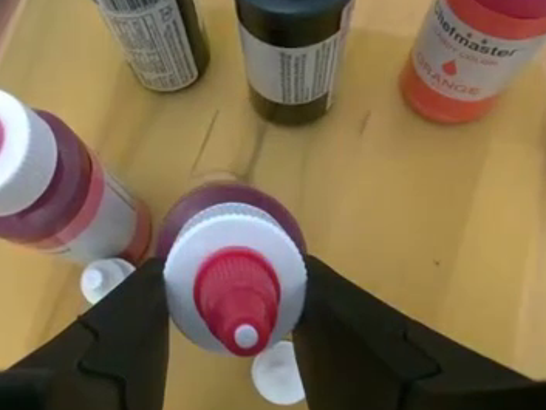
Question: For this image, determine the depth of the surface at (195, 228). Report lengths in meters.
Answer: 0.094 m

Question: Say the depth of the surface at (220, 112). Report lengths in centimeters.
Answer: 20.1 cm

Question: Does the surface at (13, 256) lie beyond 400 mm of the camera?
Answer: no

